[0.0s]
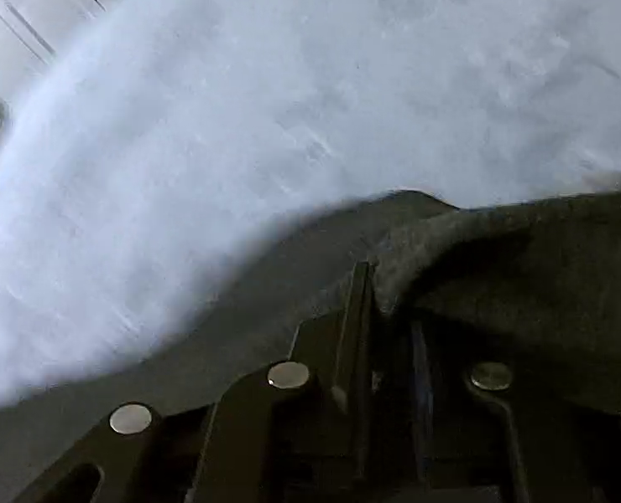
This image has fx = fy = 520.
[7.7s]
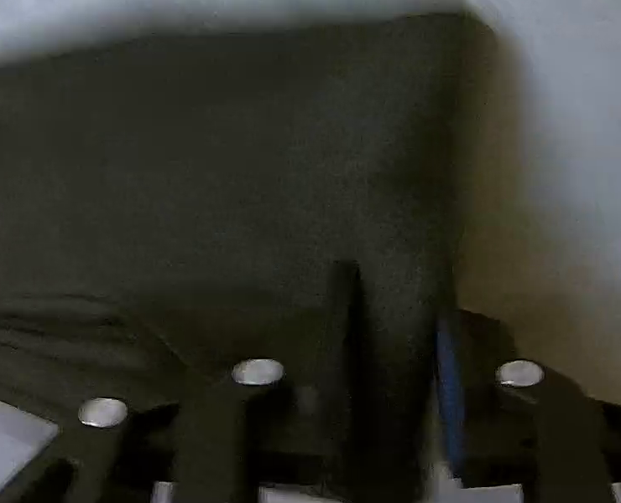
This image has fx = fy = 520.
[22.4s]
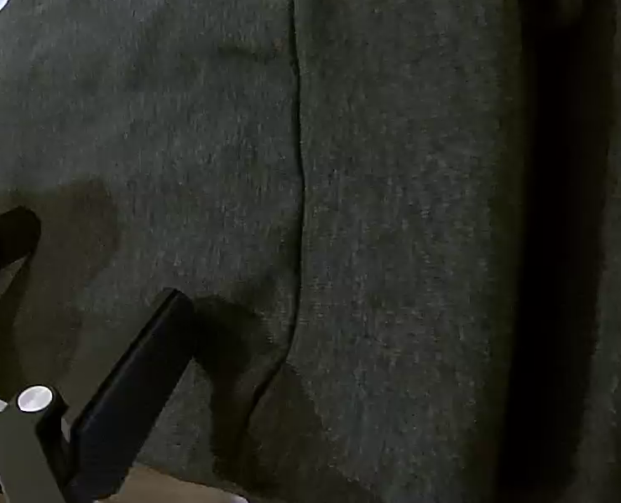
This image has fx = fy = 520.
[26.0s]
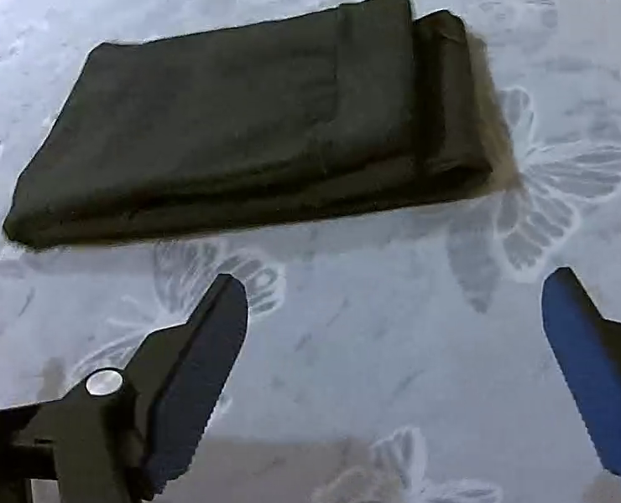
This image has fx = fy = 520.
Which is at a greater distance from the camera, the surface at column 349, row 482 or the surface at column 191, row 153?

the surface at column 191, row 153

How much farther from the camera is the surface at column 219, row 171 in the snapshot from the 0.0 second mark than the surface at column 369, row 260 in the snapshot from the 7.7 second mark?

9.6 inches

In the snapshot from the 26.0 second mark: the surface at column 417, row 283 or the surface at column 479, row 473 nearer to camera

the surface at column 479, row 473

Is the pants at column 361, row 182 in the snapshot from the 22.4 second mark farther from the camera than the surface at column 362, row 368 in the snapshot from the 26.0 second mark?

no

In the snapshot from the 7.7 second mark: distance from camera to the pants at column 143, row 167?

7.4 inches

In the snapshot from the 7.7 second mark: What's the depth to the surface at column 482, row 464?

2.8 inches

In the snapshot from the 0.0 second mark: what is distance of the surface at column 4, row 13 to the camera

70.5 inches

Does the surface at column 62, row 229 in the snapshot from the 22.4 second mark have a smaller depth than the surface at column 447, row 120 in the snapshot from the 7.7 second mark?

no

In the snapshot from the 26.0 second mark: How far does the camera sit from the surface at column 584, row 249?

8.6 inches

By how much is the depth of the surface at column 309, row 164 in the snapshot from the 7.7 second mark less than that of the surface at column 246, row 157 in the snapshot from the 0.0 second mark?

8.3 inches

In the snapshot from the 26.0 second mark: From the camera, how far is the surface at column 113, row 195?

11.1 inches

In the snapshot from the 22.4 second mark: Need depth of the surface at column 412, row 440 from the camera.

3.3 inches

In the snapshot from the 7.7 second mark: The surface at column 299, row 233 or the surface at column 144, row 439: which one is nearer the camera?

the surface at column 144, row 439

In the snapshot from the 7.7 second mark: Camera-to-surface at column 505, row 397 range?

3.2 inches

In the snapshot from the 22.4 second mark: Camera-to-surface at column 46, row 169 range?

7.5 inches

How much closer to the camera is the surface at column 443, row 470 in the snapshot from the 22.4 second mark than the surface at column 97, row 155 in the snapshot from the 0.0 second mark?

20.7 inches

